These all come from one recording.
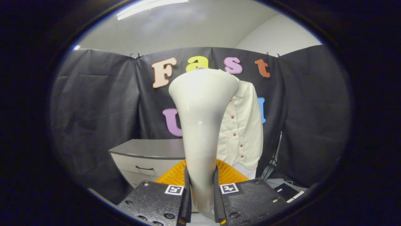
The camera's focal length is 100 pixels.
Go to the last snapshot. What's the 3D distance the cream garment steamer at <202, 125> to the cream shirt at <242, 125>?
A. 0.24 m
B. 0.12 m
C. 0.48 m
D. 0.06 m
C.
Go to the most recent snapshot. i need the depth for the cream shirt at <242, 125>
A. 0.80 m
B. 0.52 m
B.
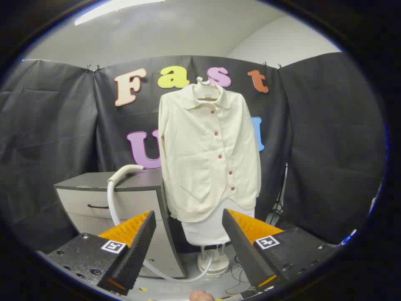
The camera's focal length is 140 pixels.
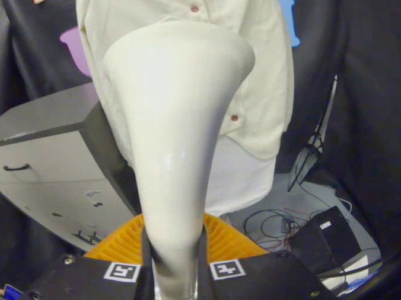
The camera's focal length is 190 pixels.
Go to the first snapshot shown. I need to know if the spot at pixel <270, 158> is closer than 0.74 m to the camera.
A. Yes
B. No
B.
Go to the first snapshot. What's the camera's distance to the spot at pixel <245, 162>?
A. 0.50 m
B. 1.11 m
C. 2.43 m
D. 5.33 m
A.
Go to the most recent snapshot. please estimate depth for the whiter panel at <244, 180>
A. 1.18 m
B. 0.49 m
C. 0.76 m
B.
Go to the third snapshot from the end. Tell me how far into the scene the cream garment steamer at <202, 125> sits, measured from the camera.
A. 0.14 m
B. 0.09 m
B.
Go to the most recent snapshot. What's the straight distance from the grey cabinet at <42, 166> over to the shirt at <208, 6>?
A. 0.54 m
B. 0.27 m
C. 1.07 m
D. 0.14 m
A.
